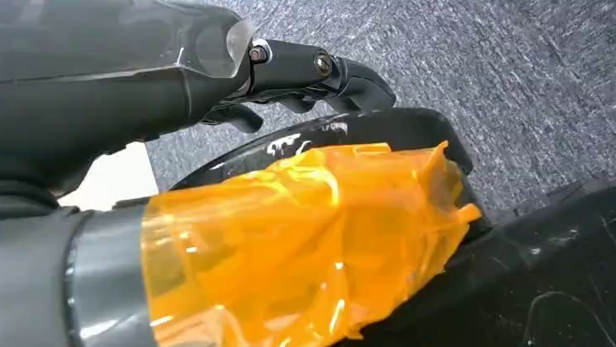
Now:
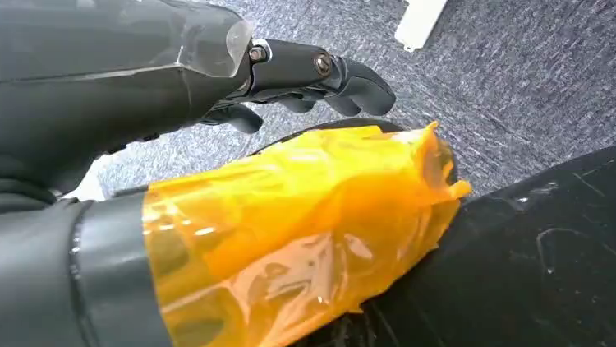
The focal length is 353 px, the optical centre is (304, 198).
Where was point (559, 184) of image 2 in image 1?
[580, 233]
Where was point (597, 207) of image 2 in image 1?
[608, 268]
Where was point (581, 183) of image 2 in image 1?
[604, 234]
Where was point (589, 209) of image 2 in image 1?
[598, 269]
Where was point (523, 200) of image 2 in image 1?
[535, 251]
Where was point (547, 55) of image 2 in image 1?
out of view
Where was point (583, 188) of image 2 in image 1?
[604, 241]
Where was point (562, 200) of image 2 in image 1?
[575, 255]
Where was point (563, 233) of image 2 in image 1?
[560, 298]
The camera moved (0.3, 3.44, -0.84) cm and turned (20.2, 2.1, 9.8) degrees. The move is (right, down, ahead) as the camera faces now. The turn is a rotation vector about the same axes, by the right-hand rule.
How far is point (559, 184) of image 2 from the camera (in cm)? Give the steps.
Match in image 1: (580, 233)
Lens distortion: small
Without the rotation = (580, 233) rotated by (-20.2, -2.1, -9.8) degrees = (593, 314)
Disparity in y = 314 - 184 = 130 px
Pixels from centre = 314 - 198 = 116 px
Depth = (focal length × move down - pixels from centre × move ahead) / disparity = (353 × 3.44 - 116 × (-0.84)) / 130 = (1214.32 - (-97.44)) / 130 = 1311.76 / 130 = 10.1 cm
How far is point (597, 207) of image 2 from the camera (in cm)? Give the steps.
Match in image 1: (608, 268)
Lens distortion: small
Without the rotation = (608, 268) rotated by (-20.2, -2.1, -9.8) degrees = (638, 347)
Disparity in y = 347 - 207 = 140 px
Pixels from centre = 347 - 198 = 149 px
Depth = (focal length × move down - pixels from centre × move ahead) / disparity = (353 × 3.44 - 149 × (-0.84)) / 140 = (1214.32 - (-125.16)) / 140 = 1339.48 / 140 = 9.6 cm
